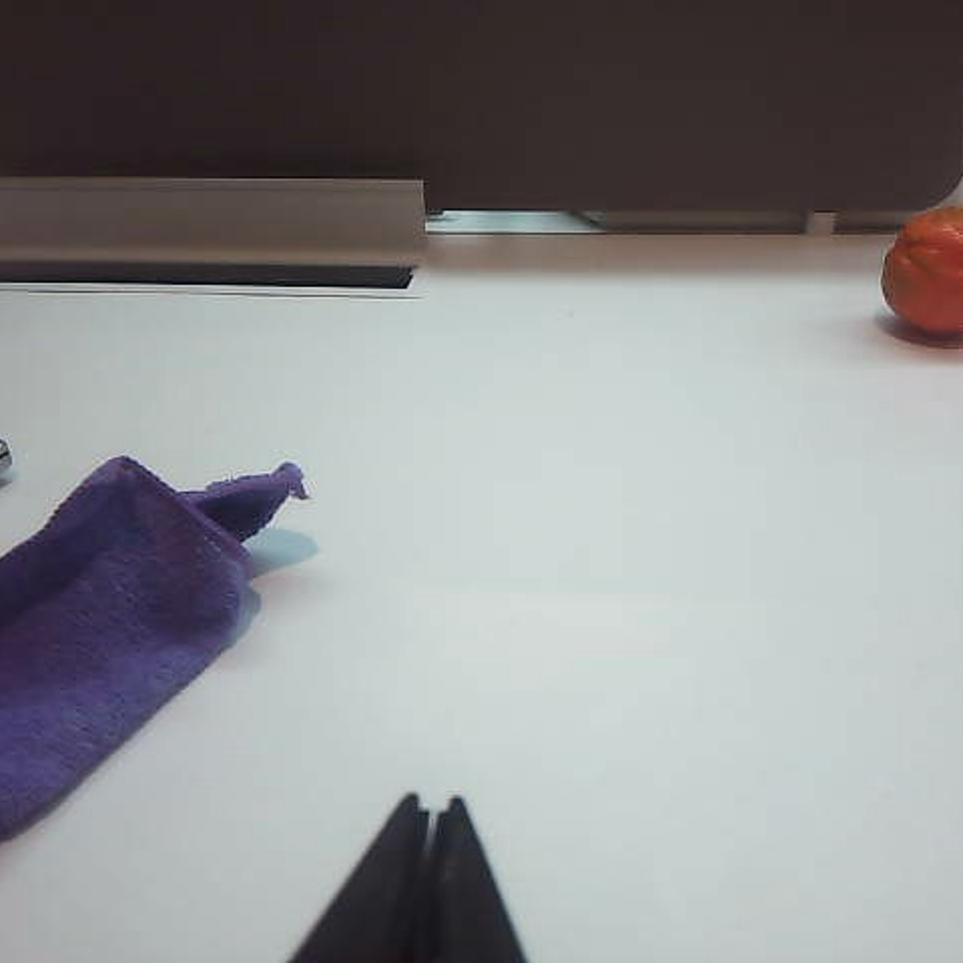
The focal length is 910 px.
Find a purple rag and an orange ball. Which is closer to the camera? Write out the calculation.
Purple rag: pixel (3, 693), depth ≈ 29.2 cm
Orange ball: pixel (953, 265), depth ≈ 52.5 cm
Compare the depths: 29.2 < 52.5
Closer: purple rag
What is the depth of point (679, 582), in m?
0.36
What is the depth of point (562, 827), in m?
0.27
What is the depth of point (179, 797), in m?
0.28
